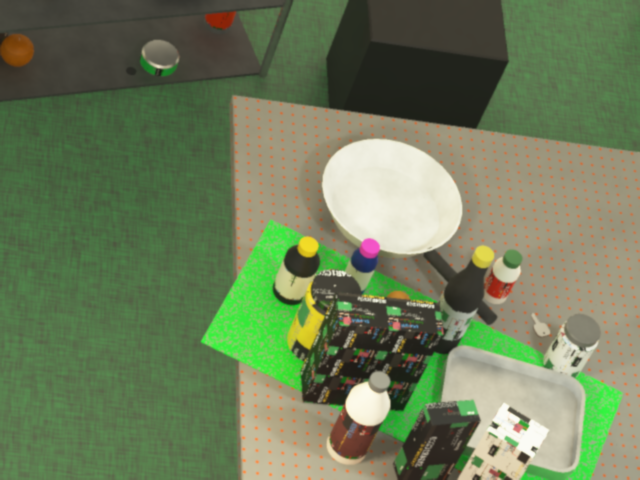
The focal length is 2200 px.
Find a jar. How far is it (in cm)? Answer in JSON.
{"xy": [573, 345], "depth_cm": 346.9}
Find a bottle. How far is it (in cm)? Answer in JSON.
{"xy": [297, 271], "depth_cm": 342.4}
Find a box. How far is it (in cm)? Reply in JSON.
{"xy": [437, 440], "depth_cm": 324.9}
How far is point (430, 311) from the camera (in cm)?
327.9
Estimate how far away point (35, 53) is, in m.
4.870
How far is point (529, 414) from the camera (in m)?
3.478
